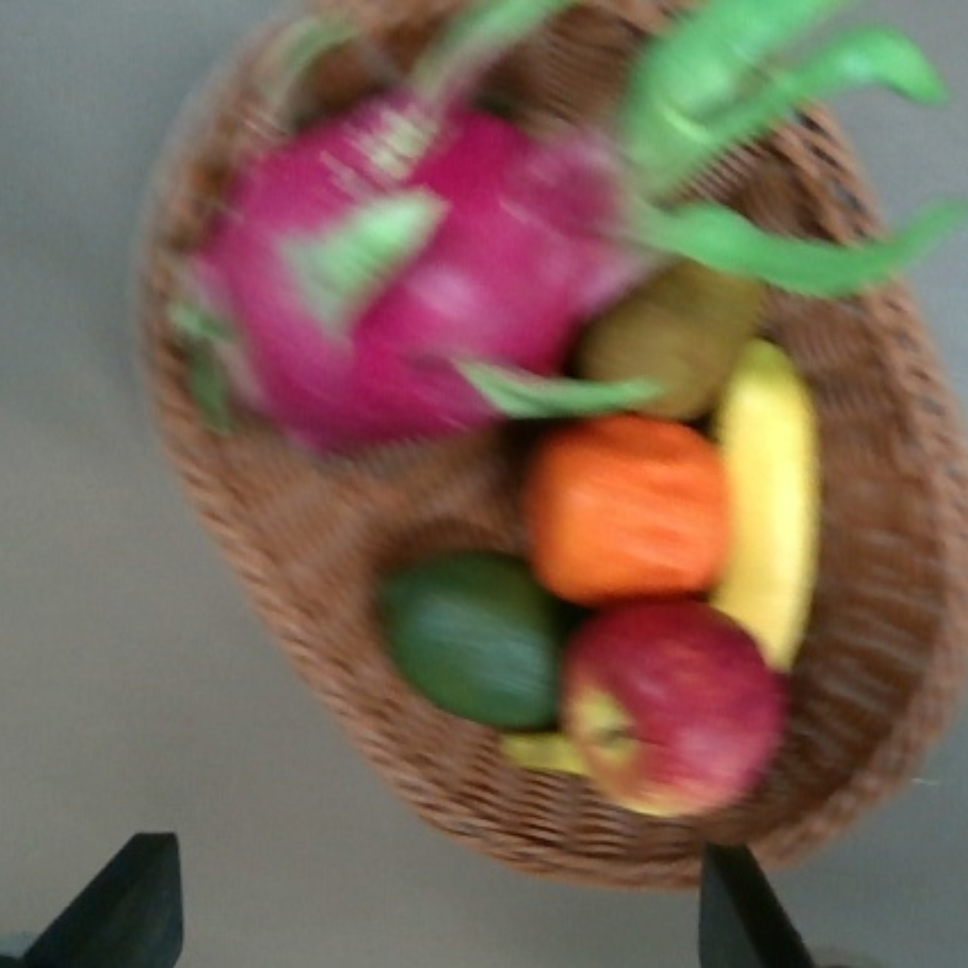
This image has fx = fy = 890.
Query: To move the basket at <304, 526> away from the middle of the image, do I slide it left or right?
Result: Left.
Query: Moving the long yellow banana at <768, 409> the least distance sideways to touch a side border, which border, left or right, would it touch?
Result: Right.
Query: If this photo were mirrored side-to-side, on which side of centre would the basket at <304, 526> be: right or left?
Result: Right.
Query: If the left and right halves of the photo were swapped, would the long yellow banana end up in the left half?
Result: Yes.
